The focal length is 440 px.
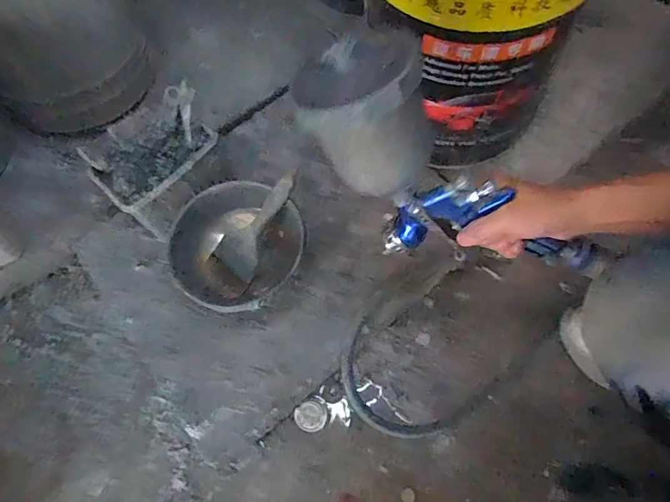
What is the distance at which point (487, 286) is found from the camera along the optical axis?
651 mm

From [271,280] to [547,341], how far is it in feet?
1.279

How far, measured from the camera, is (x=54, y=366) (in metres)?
0.656

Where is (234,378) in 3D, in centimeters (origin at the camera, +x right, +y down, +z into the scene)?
(-12.9, 16.3, 56.8)

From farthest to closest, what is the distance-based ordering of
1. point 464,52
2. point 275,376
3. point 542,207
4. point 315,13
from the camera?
1. point 315,13
2. point 275,376
3. point 464,52
4. point 542,207

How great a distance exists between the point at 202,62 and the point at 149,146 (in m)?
0.298

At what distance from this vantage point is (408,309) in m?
0.645

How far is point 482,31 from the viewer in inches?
17.24

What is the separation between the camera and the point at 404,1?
0.446 m

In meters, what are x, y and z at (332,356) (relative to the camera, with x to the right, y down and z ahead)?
(-0.004, 0.139, 0.582)

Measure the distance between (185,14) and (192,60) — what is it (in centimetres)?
7.6

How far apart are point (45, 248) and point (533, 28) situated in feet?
2.294

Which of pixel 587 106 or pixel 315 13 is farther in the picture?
pixel 315 13

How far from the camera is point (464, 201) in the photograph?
1.391 ft

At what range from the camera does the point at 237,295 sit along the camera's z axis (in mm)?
590

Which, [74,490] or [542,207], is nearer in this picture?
[542,207]

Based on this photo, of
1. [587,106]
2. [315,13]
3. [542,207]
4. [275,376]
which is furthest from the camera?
[315,13]

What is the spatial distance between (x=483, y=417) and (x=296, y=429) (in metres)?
0.252

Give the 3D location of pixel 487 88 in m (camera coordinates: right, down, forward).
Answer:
(0.177, -0.188, 0.513)

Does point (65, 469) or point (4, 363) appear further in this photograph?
point (4, 363)

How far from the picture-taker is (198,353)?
0.585m

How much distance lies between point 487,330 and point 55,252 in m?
0.649

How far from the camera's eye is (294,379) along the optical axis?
22.32 inches
